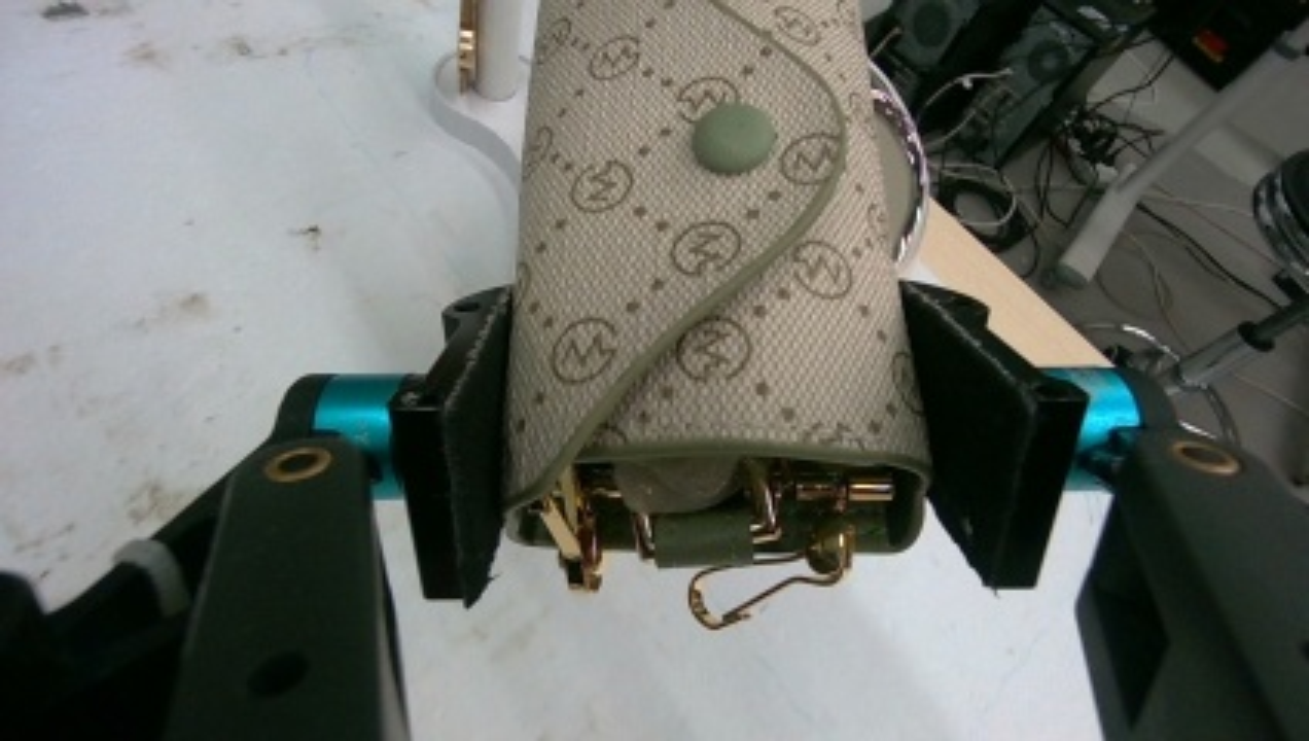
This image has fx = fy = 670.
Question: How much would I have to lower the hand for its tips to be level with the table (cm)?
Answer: 12.7 cm

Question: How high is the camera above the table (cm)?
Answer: 22.2 cm

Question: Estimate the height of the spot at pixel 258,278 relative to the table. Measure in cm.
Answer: 0.0 cm

